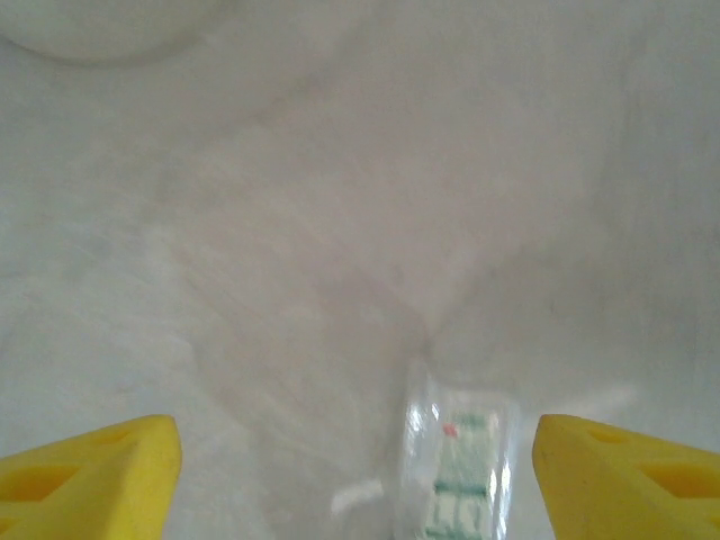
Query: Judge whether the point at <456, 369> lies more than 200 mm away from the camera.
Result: Yes
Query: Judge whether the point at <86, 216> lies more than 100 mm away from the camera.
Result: Yes
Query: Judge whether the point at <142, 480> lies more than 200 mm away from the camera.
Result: No
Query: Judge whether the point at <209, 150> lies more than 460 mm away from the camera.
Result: No
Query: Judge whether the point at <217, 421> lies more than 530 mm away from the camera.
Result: No
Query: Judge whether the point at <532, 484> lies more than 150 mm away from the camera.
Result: Yes
